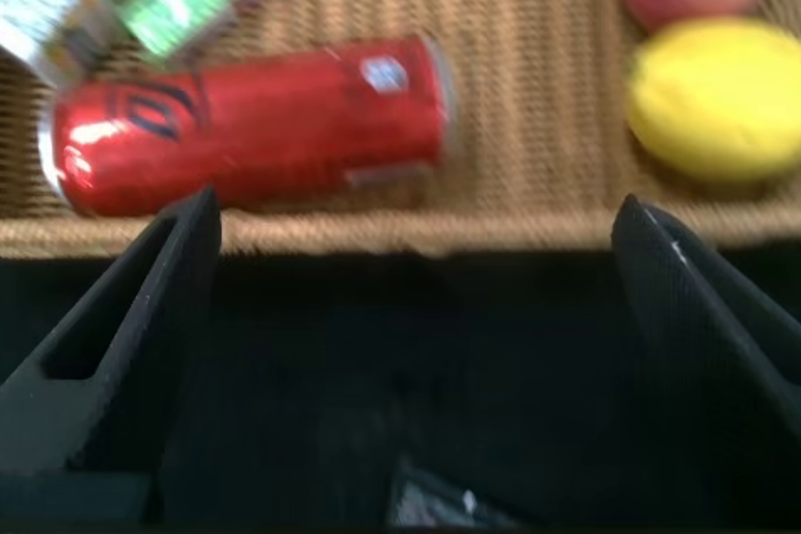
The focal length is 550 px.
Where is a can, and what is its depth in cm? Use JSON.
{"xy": [246, 121], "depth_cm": 21.1}
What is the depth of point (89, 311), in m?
0.088
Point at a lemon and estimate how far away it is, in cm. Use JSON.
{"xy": [729, 98], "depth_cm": 21.8}
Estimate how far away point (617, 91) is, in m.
0.272
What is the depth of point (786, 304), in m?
0.268
